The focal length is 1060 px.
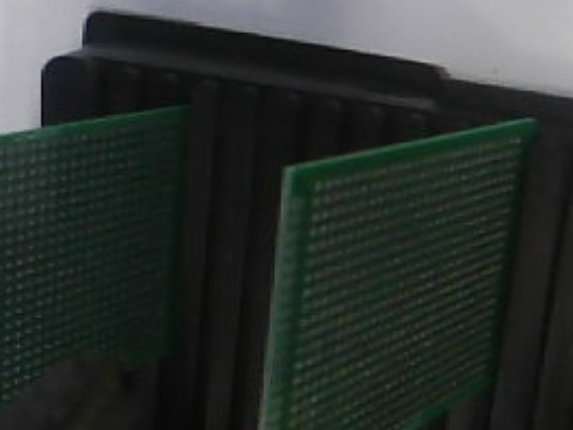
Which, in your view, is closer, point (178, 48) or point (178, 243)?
point (178, 243)

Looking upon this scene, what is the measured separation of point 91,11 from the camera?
277 mm

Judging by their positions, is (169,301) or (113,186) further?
(169,301)

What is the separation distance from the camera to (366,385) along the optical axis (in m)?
0.191

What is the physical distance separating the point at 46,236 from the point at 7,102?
0.088 m

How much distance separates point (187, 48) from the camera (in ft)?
0.877

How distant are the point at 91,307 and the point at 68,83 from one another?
5.2 centimetres

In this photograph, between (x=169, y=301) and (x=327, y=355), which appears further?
(x=169, y=301)

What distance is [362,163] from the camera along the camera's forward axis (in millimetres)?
171

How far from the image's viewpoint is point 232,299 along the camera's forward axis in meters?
0.244

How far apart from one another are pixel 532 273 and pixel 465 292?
20 mm

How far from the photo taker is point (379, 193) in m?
0.178

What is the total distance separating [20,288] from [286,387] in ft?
0.216

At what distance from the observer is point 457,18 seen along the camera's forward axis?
25.1 cm

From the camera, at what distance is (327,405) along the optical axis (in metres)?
0.182

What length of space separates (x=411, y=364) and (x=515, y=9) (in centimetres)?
9.4

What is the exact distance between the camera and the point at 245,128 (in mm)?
234

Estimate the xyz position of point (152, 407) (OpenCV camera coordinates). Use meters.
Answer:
(-0.031, 0.045, 0.255)

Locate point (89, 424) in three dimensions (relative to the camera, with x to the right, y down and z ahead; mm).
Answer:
(-18, 20, 102)

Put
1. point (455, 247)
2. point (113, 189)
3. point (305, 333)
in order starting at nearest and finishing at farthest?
point (305, 333) < point (455, 247) < point (113, 189)

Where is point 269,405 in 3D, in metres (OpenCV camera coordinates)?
(-0.003, 0.030, 0.168)

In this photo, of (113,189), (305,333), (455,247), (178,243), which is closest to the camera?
(305,333)

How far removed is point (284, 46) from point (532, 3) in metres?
0.062
